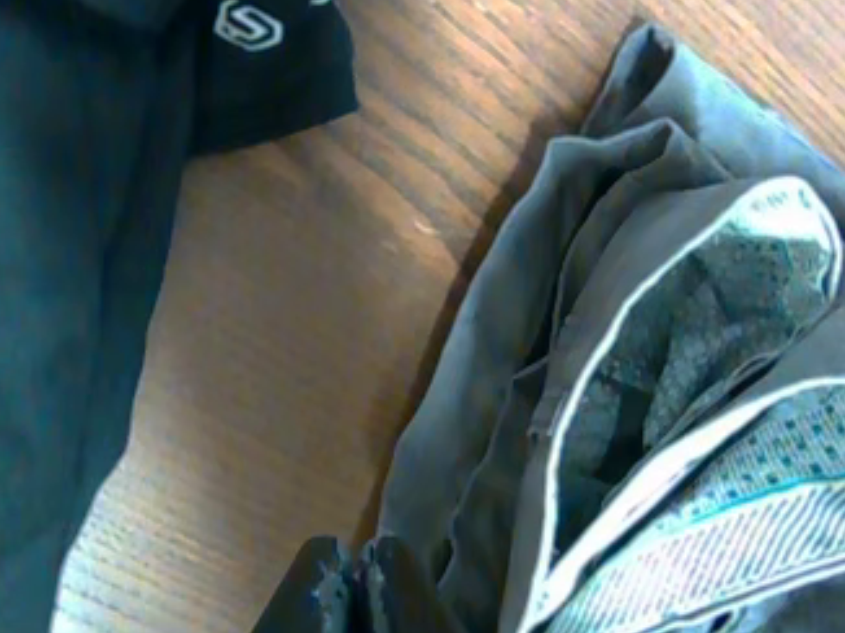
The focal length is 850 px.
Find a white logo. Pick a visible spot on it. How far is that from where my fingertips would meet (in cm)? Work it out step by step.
Where the fingertips would meet: at (350, 580), depth ≈ 9.5 cm
White logo: at (244, 24), depth ≈ 22.1 cm
Forward = object depth - fingertip depth = 22.1 - 9.5 = 12.6 cm
Right of the fingertips ≈ -2.9 cm
Down from the fingertips ≈ -10.1 cm
Distance = √(forward² + right² + down²) = √(12.6² + (-2.9)² + (-10.1)²) = 16.4 cm
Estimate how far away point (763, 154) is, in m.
0.291
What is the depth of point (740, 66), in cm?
30.3
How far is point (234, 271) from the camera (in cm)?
23.2
